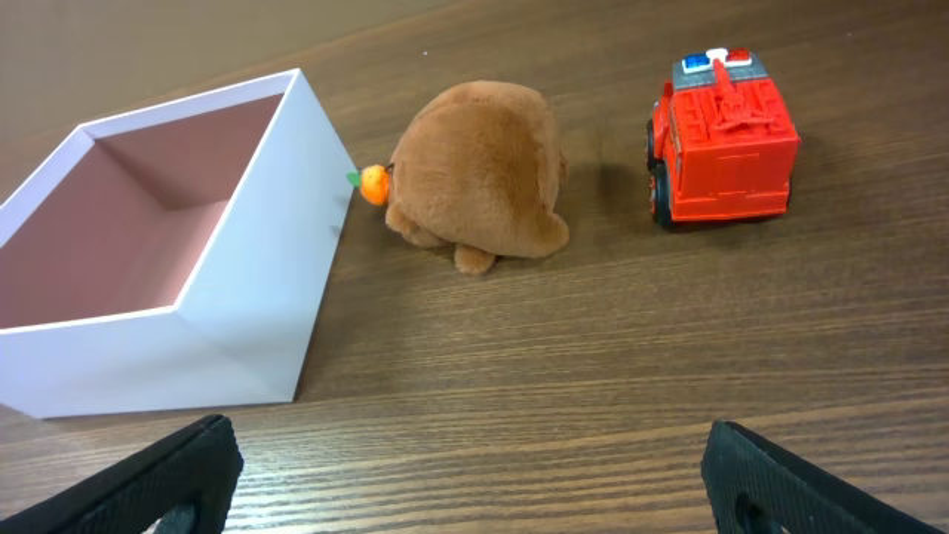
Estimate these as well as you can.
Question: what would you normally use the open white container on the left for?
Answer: storing or holding things

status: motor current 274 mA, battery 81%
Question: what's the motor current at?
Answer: the motor current is 274 mA.

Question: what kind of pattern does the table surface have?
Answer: dark wood grain

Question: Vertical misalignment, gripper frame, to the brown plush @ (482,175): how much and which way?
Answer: 0.013 m up

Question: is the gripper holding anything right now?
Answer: no, the gripper is open and not holding anything.

